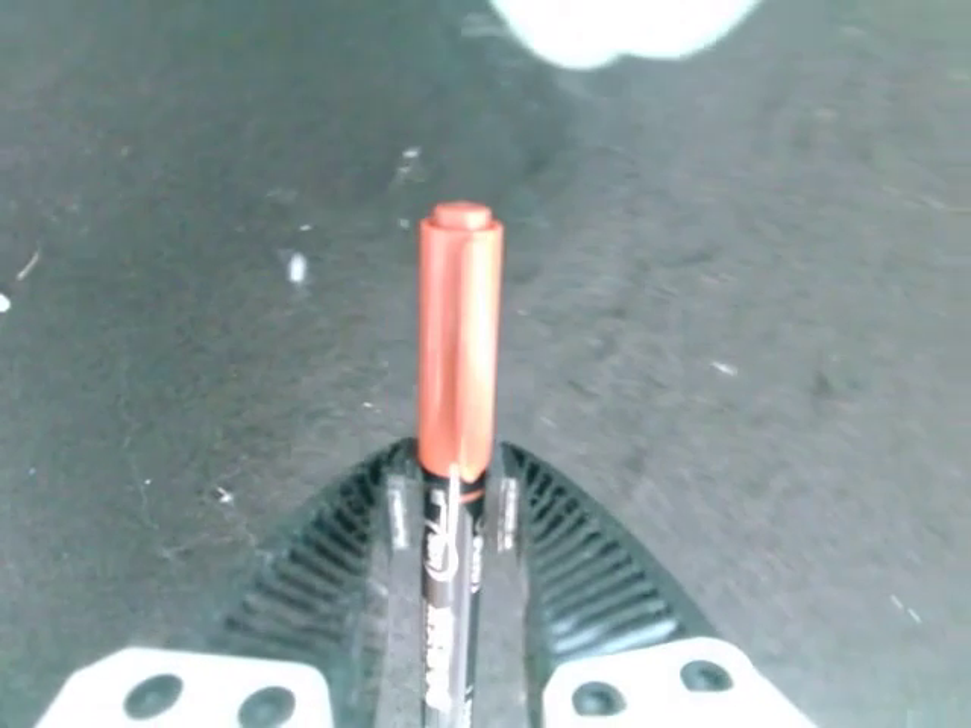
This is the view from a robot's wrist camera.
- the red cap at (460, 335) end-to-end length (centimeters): 4.9
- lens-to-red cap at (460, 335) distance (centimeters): 11.9
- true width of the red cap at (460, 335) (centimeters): 1.4
